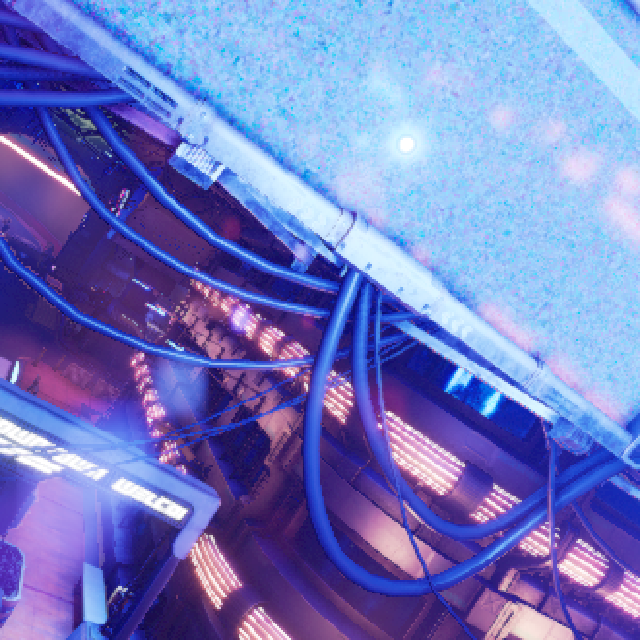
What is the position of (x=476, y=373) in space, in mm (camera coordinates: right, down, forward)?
(1773, 588, 7388)

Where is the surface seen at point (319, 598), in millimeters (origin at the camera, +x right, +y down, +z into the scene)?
(-80, 5629, 13100)

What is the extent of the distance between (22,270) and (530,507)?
6989mm

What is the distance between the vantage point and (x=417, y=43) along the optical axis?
4404mm

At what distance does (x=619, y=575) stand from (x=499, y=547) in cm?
644

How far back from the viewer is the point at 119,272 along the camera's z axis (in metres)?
67.5

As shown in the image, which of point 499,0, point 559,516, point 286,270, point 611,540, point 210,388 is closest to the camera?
point 499,0

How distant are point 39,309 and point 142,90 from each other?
46377mm

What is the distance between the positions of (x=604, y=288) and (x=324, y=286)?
2.95 metres

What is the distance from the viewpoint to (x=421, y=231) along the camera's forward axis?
496 cm

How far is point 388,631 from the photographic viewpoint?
1315 centimetres

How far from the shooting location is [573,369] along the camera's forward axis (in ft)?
19.3

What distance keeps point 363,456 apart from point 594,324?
846 centimetres

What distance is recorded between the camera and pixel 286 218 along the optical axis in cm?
723

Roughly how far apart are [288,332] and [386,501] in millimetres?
6327

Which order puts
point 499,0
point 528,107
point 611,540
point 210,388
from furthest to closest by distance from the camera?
point 210,388, point 611,540, point 528,107, point 499,0

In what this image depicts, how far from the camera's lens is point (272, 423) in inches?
638

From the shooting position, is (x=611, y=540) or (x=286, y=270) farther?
(x=611, y=540)

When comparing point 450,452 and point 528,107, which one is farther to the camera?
point 450,452

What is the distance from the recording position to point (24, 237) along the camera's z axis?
73200 mm

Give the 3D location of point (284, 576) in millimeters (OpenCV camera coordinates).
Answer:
(-800, 5263, 13186)

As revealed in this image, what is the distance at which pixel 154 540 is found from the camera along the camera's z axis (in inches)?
711

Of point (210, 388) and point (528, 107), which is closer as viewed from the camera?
point (528, 107)
